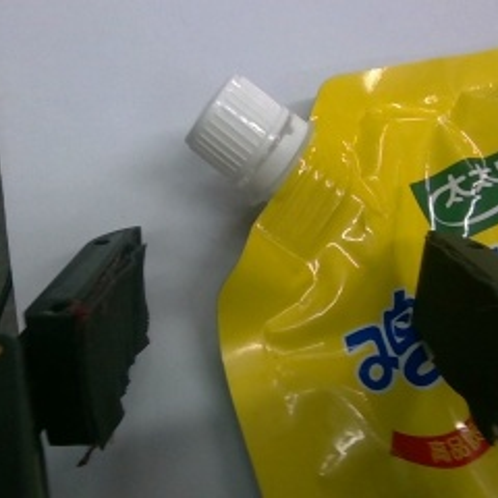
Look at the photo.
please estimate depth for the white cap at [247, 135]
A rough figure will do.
About 4 in.

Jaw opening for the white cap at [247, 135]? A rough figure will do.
About 1 in.

